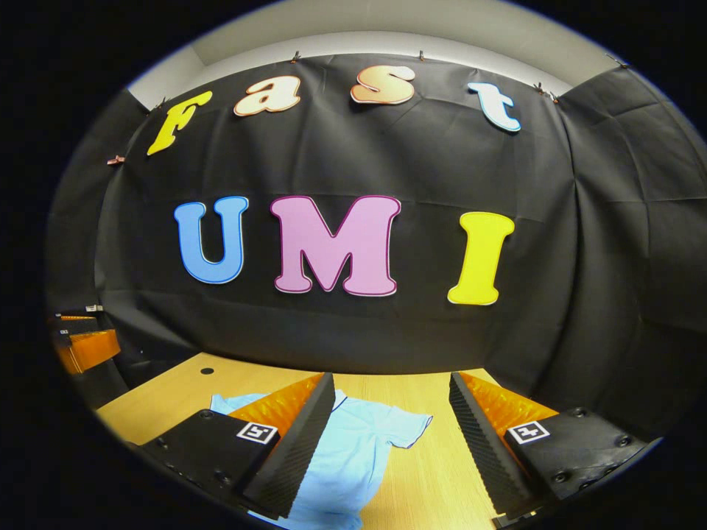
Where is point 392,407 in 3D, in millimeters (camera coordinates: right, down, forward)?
(84, 417, 500)

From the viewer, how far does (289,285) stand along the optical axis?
0.66 meters

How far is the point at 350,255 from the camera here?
0.64m

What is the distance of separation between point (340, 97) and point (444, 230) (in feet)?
2.04

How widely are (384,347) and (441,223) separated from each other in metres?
0.45

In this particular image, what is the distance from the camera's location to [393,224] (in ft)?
2.04

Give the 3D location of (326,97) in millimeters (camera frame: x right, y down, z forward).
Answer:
(-124, -645, 610)

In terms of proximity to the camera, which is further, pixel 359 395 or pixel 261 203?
pixel 261 203

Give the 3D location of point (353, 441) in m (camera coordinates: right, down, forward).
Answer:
(-0.020, 0.411, 0.359)

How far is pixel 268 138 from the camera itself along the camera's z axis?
2.089ft

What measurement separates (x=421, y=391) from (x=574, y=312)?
1.917ft

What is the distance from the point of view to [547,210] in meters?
0.56

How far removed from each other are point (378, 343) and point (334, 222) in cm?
41.9

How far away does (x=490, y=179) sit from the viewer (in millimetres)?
579

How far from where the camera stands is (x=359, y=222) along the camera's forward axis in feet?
2.06

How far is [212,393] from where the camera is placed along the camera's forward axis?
0.50 meters

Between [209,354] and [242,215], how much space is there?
635mm

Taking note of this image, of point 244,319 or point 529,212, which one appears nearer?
point 529,212

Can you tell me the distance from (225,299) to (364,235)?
0.51 metres

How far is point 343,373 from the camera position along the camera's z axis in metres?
0.72
